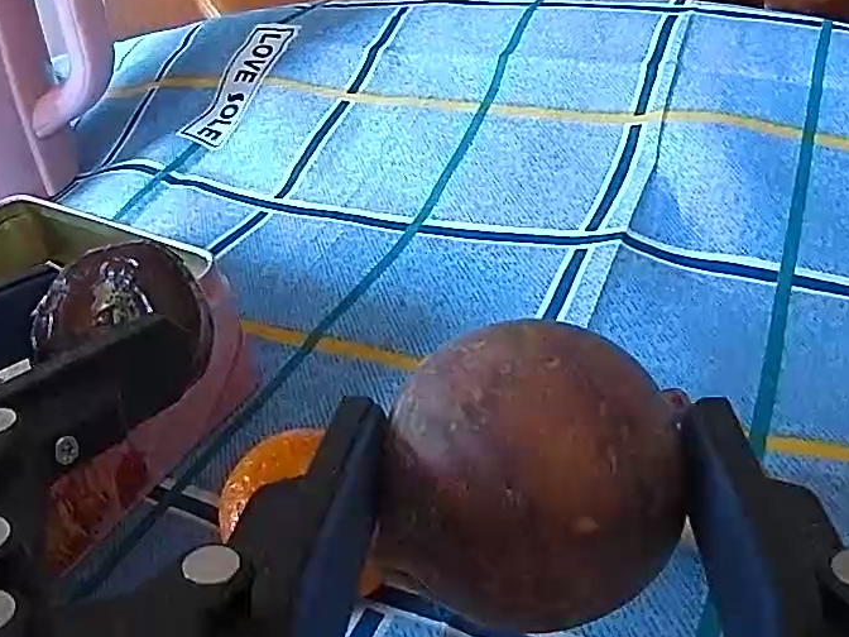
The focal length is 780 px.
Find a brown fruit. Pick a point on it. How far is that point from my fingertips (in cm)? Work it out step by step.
Where the fingertips would meet: pixel (535, 427), depth ≈ 12.9 cm
Brown fruit: pixel (536, 496), depth ≈ 9.5 cm
Forward = object depth - fingertip depth = 9.5 - 12.9 = -3.4 cm
Right of the fingertips ≈ 0.0 cm
Down from the fingertips ≈ 0.0 cm
Straight-line distance = √(forward² + right² + down²) = √((-3.4)² + 0.0² + 0.0²) = 3.4 cm
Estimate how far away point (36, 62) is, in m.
0.373
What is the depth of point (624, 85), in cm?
36.2
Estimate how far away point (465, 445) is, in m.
0.100
